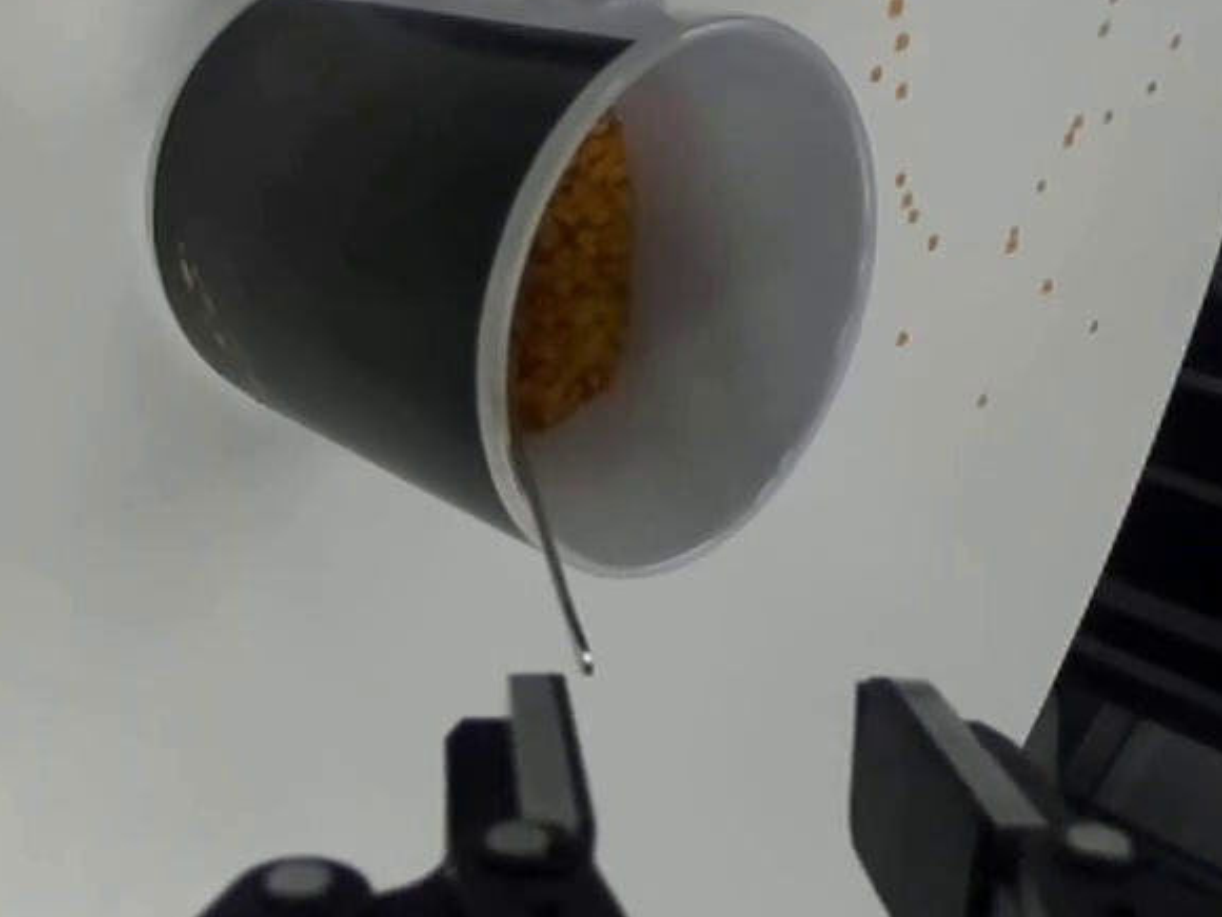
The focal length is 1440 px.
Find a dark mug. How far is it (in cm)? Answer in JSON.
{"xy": [386, 108], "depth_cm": 22.3}
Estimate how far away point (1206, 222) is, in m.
0.549
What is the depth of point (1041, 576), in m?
0.579
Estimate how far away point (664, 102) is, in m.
0.251
